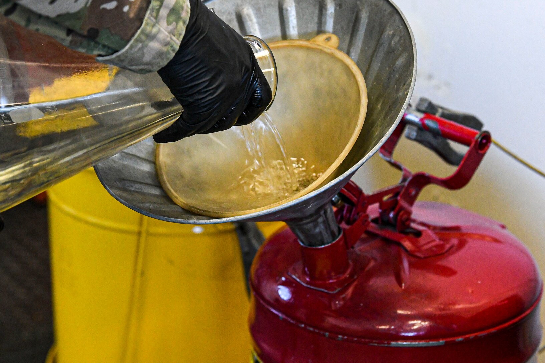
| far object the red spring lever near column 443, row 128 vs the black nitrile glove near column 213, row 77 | the red spring lever |
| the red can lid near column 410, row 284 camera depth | 0.738m |
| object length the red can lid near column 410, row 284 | 0.251m |
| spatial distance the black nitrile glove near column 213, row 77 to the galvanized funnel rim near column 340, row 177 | 0.127m |
